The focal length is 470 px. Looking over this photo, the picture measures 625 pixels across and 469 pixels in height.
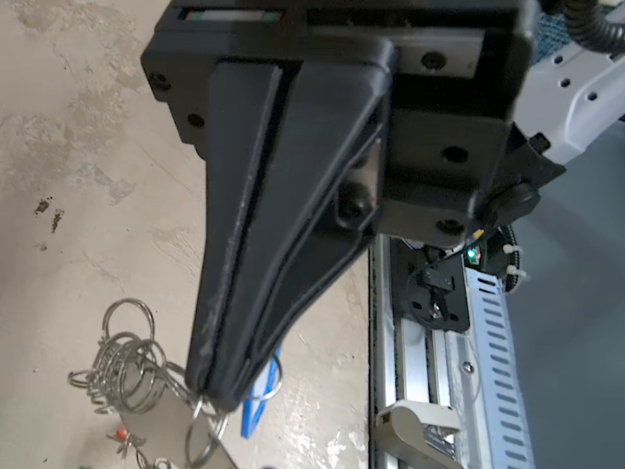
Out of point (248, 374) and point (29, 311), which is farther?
point (29, 311)

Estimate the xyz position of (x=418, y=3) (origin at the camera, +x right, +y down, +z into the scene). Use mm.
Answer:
(24, -54, 129)

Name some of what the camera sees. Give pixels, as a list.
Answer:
- split ring (201,432)

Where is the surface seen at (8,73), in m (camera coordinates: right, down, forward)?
(-0.312, -0.158, 0.422)

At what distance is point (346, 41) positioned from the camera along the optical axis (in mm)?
124

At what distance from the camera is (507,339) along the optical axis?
20.30 inches

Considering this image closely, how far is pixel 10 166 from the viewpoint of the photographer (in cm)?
37.5

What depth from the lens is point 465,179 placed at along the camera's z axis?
154mm

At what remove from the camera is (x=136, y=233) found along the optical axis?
0.400 meters

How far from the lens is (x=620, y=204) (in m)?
0.698

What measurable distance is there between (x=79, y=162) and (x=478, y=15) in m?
0.382

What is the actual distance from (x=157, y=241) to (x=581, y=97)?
1.073 feet

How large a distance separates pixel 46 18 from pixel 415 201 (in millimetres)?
514

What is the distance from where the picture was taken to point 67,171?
15.72 inches

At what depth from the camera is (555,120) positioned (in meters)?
0.390

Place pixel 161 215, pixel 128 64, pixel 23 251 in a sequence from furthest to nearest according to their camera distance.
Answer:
pixel 128 64 → pixel 161 215 → pixel 23 251

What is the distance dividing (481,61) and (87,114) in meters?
0.412

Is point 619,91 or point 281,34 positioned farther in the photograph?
point 619,91
